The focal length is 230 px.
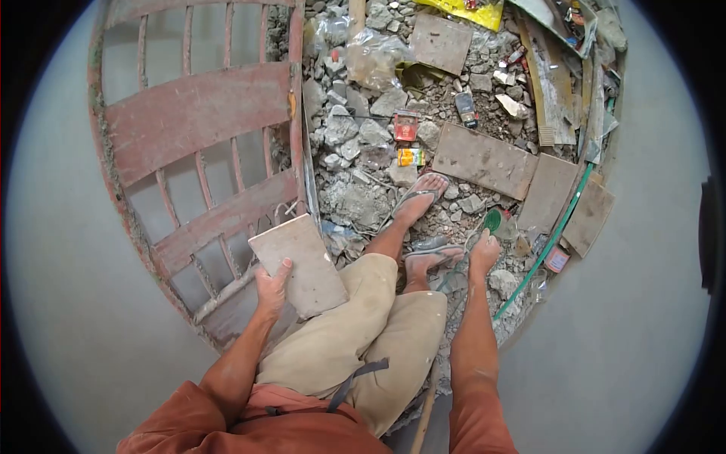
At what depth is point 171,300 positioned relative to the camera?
49.8 centimetres

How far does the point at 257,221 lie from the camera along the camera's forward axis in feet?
2.435

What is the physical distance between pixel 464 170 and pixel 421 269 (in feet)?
1.288

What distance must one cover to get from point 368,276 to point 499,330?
97.4cm

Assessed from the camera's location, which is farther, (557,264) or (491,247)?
(557,264)

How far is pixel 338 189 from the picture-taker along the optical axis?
3.059ft

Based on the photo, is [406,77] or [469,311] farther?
[406,77]

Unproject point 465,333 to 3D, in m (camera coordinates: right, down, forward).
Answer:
(0.199, 0.190, 0.389)

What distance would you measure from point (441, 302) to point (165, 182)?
0.773 m

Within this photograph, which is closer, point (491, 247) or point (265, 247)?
point (265, 247)

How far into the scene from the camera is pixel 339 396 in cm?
36.1

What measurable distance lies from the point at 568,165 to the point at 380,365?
0.842m

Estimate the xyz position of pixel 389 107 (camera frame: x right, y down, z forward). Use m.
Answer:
(0.090, -0.415, 0.680)

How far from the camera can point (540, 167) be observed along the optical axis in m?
0.584

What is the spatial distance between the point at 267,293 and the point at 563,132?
98.1 centimetres

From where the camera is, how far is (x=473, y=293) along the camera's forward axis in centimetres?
47.0

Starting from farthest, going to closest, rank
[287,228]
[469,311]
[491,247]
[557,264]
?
[557,264] → [491,247] → [469,311] → [287,228]

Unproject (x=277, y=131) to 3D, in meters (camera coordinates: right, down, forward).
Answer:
(-0.322, -0.391, 0.787)

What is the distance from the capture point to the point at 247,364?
331mm

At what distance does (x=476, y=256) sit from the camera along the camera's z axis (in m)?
0.505

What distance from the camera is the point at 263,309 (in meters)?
0.401

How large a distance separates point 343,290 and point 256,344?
22.2 centimetres

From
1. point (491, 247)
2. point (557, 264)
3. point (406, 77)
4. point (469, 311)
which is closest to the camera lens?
point (469, 311)
